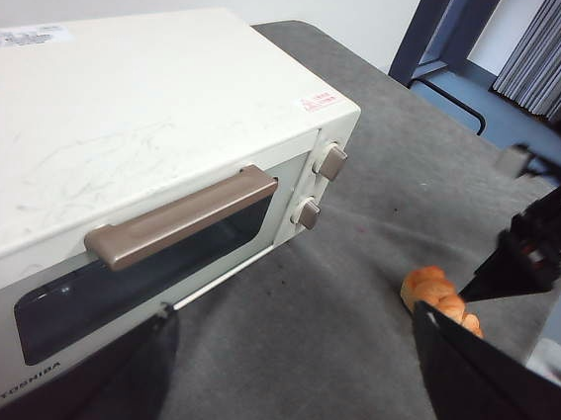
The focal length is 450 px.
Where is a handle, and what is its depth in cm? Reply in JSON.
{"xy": [182, 217], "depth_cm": 28.5}
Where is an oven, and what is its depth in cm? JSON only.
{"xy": [123, 149], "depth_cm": 29.7}
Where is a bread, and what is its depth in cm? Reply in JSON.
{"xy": [438, 295], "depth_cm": 49.9}
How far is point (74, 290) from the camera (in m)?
0.29
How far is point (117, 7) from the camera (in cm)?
71.2
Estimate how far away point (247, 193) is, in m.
0.32
